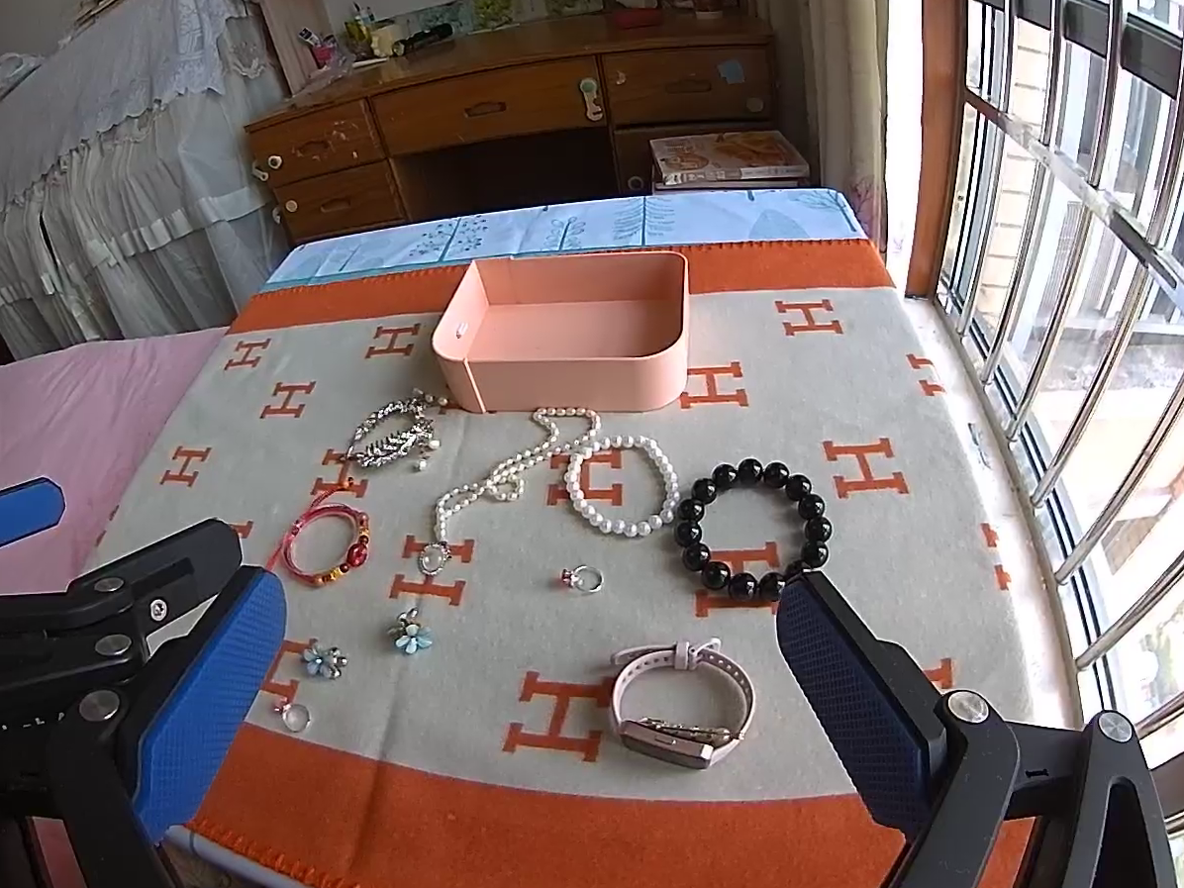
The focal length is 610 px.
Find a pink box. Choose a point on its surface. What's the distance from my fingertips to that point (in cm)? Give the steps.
Where the fingertips would meet: pixel (531, 576), depth ≈ 12.9 cm
Pink box: pixel (593, 332), depth ≈ 47.2 cm
Forward = object depth - fingertip depth = 47.2 - 12.9 = 34.3 cm
Right of the fingertips ≈ 5.2 cm
Down from the fingertips ≈ -9.7 cm
Straight-line distance = sqrt(forward^2 + right^2 + down^2) = sqrt(34.3^2 + 5.2^2 + (-9.7)^2) = 36.0 cm
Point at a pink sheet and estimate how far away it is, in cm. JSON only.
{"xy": [76, 416], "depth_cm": 83.2}
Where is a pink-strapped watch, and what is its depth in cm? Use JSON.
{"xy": [676, 742], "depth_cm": 23.6}
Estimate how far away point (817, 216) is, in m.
0.540
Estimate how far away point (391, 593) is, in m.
0.342
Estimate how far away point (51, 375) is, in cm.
97.4
